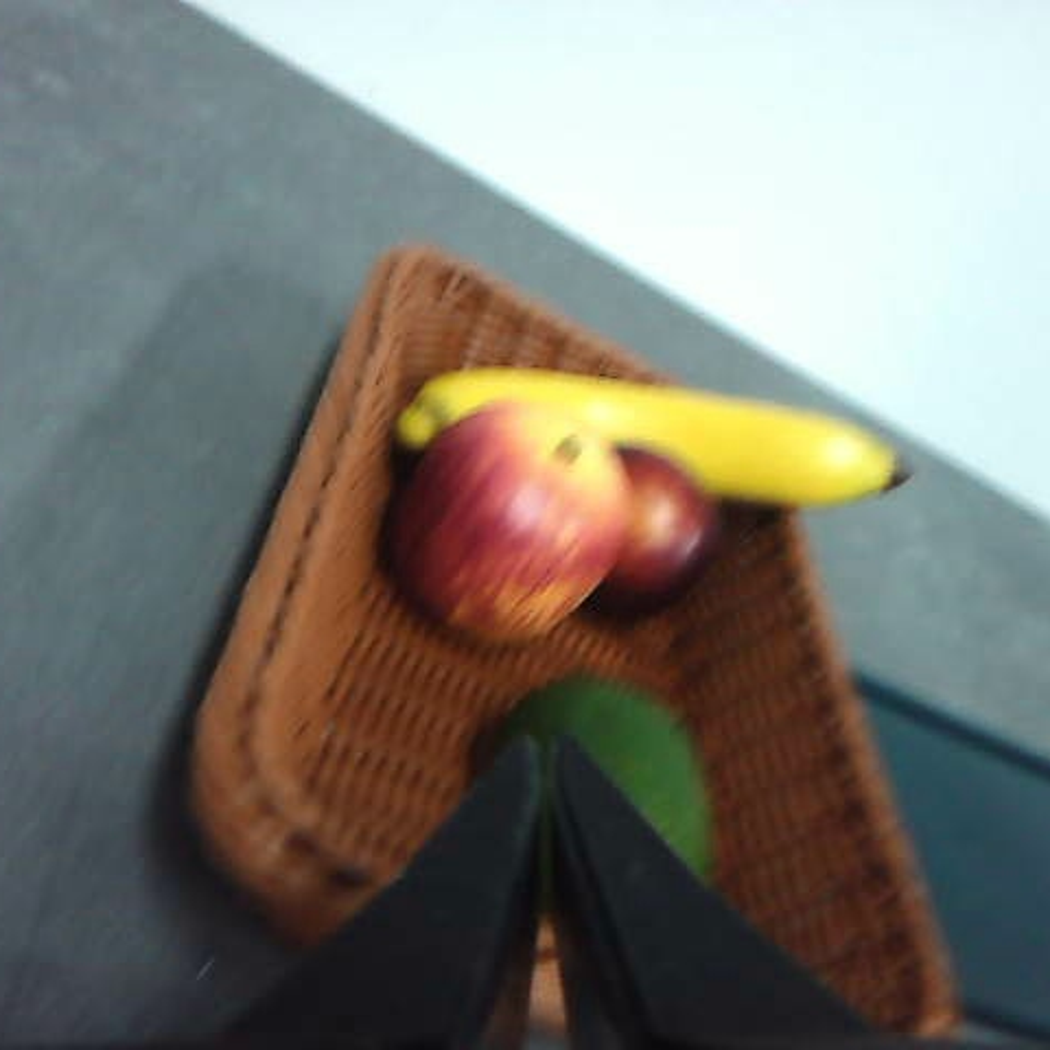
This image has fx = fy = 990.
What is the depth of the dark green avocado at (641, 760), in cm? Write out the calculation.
Real size ~ 5.4 cm
Opposite edges: (545, 689), (712, 812)
Apparent size = sqrt((712 - 545)**2 + (812 - 689)**2) = 207 px
Depth = focal length * real size / apparent size = 990 * 5.4 / 207 = 25.8 cm
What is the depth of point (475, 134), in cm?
67.6
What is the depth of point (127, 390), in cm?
33.4
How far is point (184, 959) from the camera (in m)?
0.21
